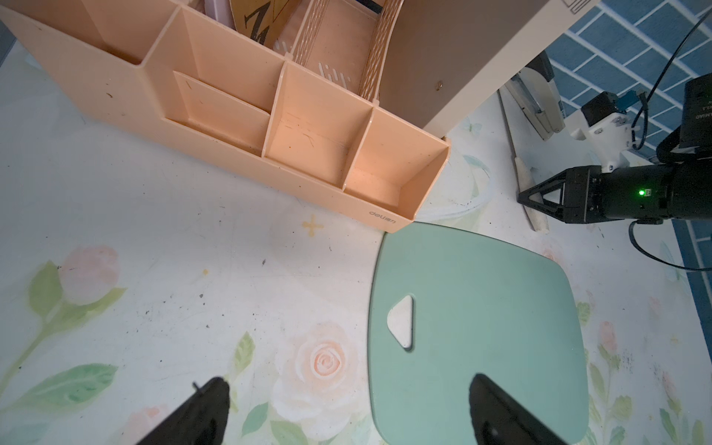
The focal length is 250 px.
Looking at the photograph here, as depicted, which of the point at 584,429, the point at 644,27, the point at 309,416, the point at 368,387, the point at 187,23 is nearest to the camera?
the point at 187,23

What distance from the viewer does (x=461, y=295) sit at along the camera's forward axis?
0.325m

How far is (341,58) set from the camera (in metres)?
0.347

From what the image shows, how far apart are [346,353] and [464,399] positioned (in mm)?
155

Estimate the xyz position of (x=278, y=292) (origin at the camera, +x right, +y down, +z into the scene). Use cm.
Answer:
(-7.3, 5.7, 25.2)

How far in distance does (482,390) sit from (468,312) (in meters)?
0.265

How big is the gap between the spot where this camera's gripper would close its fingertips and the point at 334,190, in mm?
173

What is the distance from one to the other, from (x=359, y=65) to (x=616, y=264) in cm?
56.7

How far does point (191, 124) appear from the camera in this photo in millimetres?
243

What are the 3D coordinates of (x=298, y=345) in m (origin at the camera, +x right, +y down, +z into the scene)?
(-0.051, 0.106, 0.247)

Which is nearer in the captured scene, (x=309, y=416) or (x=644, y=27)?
(x=309, y=416)

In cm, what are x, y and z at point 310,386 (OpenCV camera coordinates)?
(-3.9, 14.1, 24.3)

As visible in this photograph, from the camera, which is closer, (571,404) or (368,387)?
(368,387)

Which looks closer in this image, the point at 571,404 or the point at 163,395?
the point at 163,395

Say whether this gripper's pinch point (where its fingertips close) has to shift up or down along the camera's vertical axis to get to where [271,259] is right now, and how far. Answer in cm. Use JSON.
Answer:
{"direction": "up", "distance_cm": 2.3}

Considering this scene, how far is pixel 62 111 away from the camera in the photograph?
0.223 meters

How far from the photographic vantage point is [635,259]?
491mm

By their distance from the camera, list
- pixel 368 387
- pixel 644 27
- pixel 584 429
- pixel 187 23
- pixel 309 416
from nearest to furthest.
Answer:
pixel 187 23
pixel 309 416
pixel 368 387
pixel 584 429
pixel 644 27

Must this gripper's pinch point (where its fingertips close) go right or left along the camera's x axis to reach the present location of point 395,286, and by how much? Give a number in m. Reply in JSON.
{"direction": "right", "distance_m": 0.052}

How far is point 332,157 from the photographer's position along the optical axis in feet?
0.880

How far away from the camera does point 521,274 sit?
37.2cm

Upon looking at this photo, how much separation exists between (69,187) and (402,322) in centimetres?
33.8

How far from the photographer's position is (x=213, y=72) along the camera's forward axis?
229 millimetres

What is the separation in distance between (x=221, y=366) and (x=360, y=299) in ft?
0.470

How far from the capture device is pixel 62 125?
0.221 meters

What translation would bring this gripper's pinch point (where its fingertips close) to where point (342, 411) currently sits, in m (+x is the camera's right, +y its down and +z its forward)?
(-0.008, 0.116, 0.152)

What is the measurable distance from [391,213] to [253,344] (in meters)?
0.178
